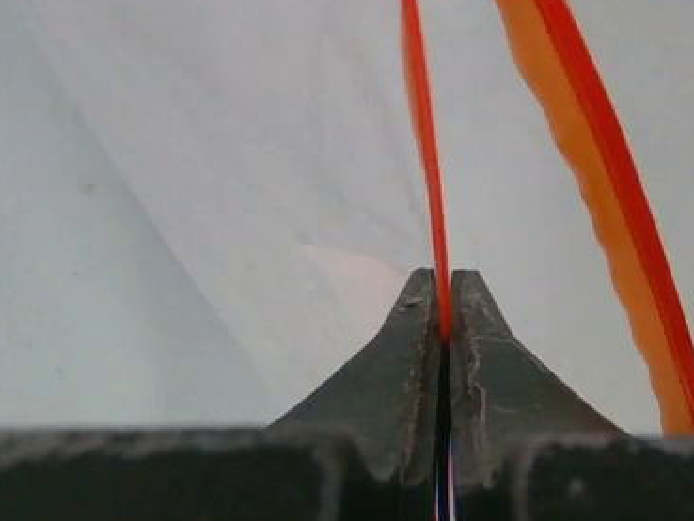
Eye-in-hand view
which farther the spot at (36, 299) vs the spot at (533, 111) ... the spot at (36, 299)
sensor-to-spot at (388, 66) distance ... 40 centimetres
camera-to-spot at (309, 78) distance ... 41 centimetres
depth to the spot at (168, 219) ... 44 centimetres
